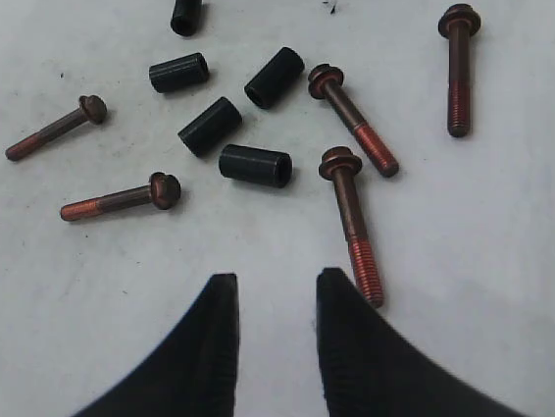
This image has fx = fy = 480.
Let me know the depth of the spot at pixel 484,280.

about 7.5 inches

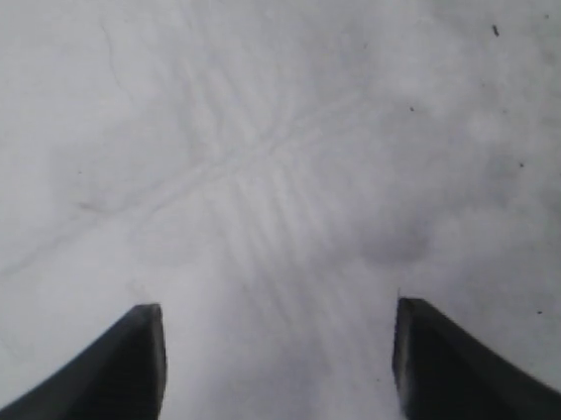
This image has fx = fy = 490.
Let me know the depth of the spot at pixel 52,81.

about 7.5 inches

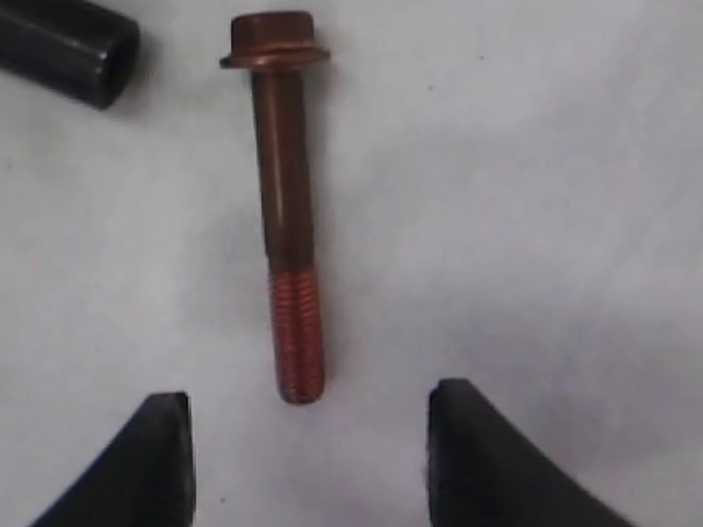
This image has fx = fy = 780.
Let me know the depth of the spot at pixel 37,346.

about 6.4 inches

